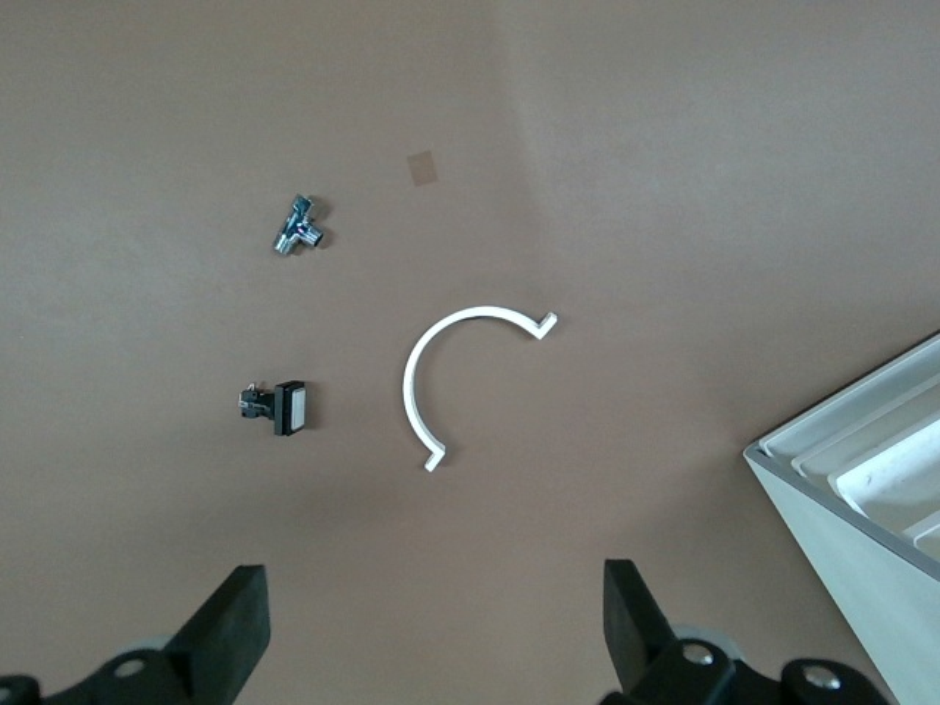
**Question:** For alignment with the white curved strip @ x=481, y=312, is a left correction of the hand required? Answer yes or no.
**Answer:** no

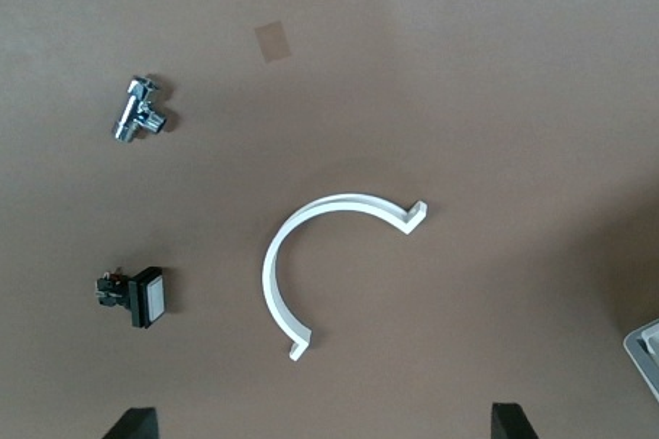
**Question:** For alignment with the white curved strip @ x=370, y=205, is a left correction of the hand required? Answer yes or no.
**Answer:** no

